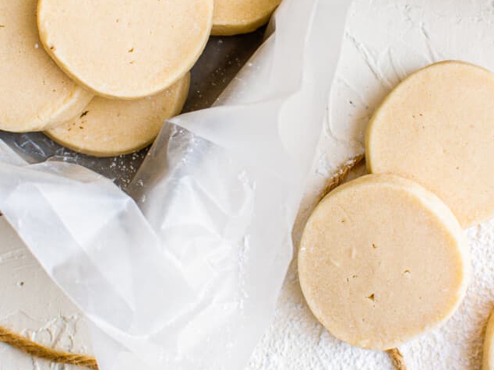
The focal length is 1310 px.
estimated width of the pale cookie dough round at pixel (382,261): 51 millimeters
the round shortbread cookie at pixel (126,8) camera distance: 375 millimeters
range to the pale cookie dough round at pixel (382,261): 386 millimeters
